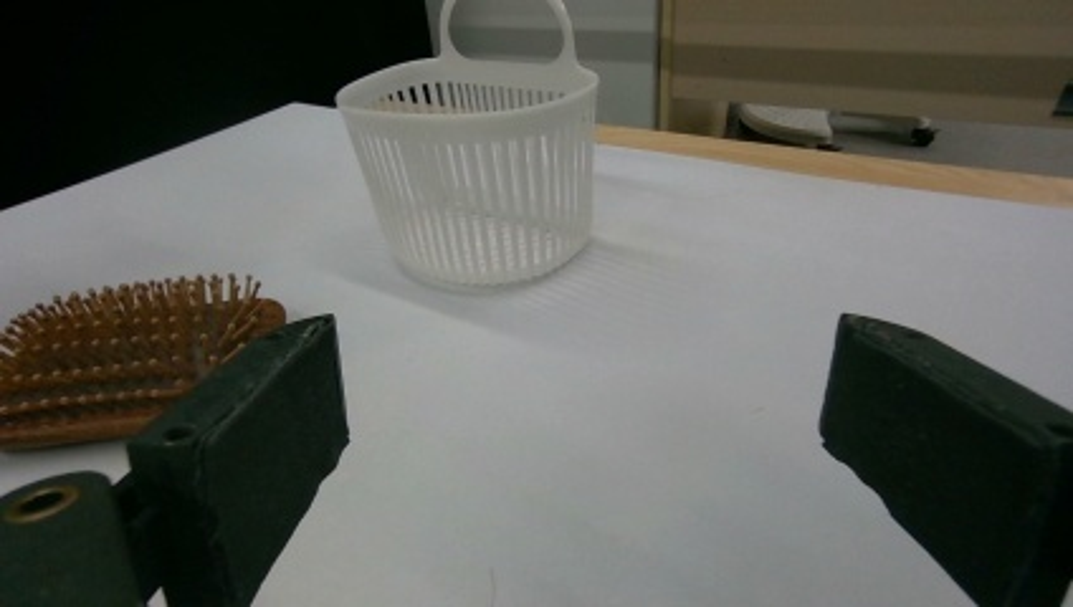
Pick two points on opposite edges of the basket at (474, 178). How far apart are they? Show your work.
Physical size ≈ 12.4 cm
Opposite edges: (367, 183), (596, 102)
Size in pixels = √((596 - 367)² + (183 - 102)²) = 243 px
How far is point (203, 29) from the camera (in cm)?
128.0
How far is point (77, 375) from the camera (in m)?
0.227
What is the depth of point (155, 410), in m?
0.222
